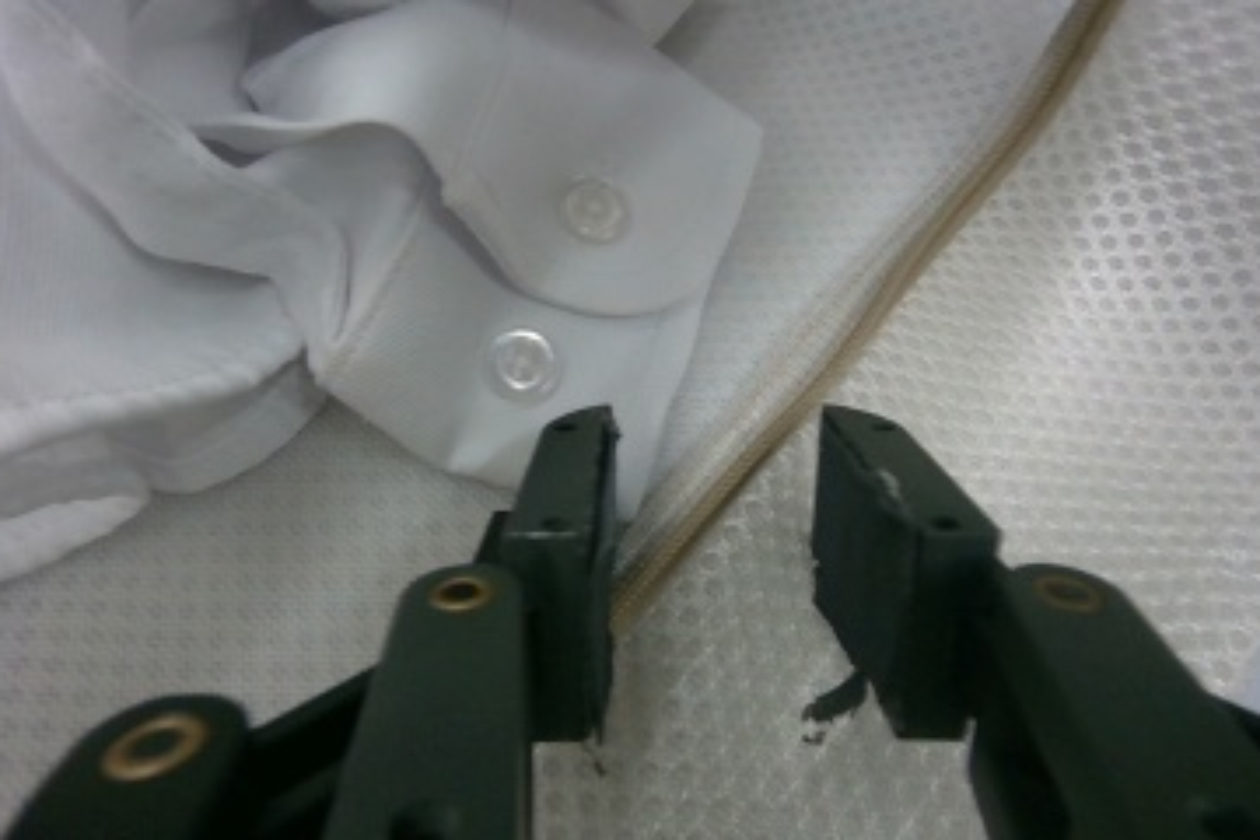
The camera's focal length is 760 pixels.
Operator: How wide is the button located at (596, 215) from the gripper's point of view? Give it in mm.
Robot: ~12 millimetres.
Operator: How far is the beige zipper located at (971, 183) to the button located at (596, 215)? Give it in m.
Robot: ~0.075 metres.
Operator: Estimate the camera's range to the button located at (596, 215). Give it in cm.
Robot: ~14.3 centimetres.
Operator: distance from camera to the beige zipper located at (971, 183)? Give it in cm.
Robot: ~15.2 centimetres.
